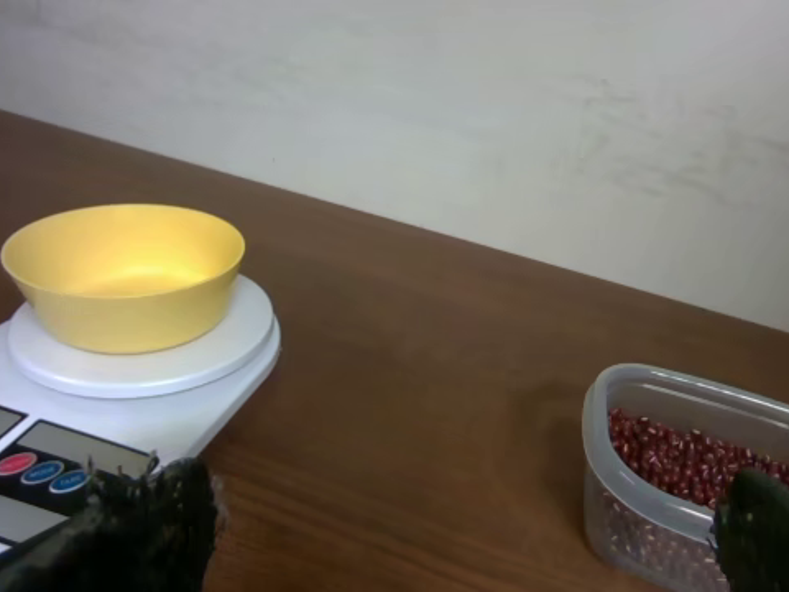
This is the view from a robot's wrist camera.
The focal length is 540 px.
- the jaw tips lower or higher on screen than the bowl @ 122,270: lower
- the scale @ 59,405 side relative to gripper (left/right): left
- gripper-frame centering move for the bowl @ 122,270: left: 9.2 inches and down: 2.3 inches
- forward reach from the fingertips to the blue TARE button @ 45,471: 4.6 inches
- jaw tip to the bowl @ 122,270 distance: 13.8 inches
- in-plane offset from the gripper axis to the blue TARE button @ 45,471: left: 7.9 inches and down: 4.2 inches
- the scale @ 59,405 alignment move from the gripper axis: left: 8.5 inches and down: 3.7 inches
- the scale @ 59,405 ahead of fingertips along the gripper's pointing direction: 6.0 inches
